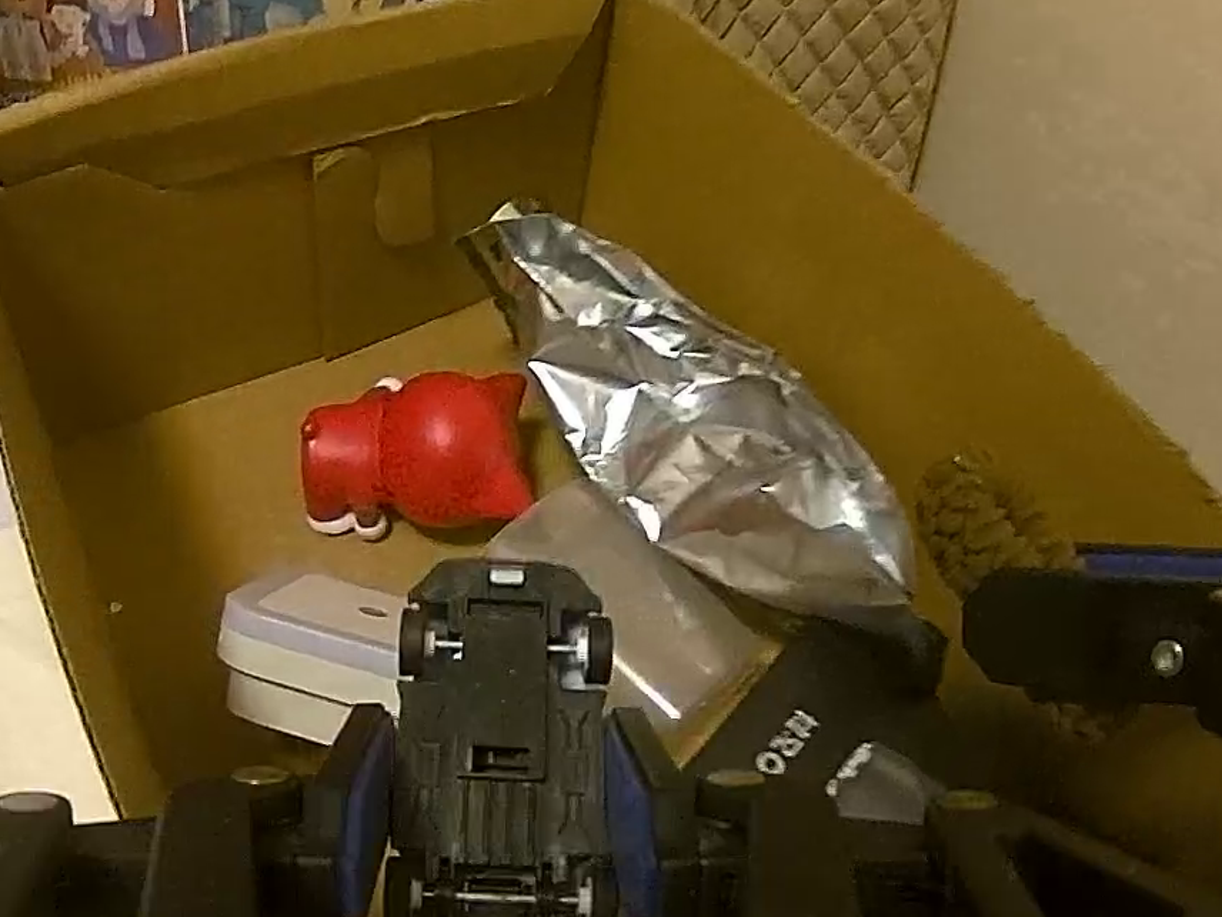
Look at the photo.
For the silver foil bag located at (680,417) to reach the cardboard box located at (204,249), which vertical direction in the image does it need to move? up
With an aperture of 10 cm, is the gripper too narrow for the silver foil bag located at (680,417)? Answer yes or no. No.
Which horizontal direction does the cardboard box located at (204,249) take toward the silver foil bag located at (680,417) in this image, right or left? right
